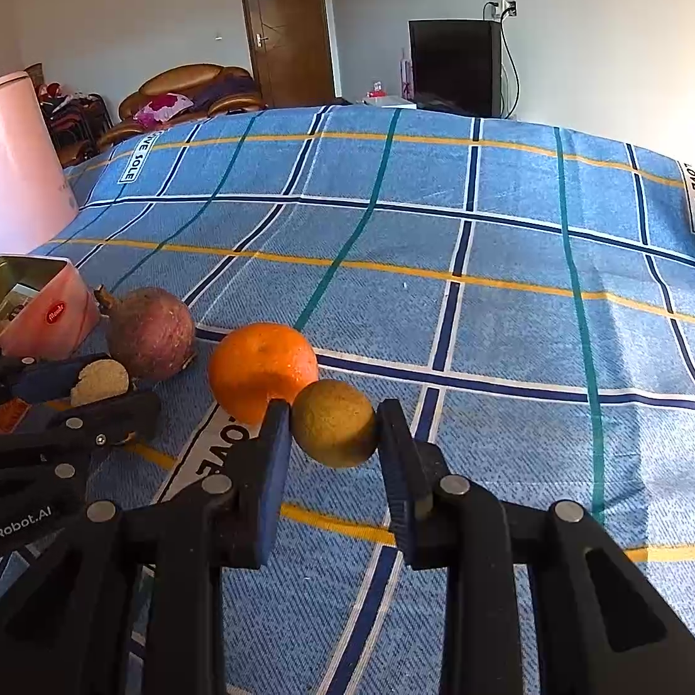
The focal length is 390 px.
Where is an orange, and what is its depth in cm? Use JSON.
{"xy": [257, 364], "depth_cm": 15.0}
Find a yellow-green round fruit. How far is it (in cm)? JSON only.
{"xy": [331, 415], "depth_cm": 10.8}
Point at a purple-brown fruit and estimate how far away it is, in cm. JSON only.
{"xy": [149, 335], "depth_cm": 17.0}
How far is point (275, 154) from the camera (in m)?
0.353
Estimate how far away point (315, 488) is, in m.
0.140
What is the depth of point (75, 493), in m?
0.086
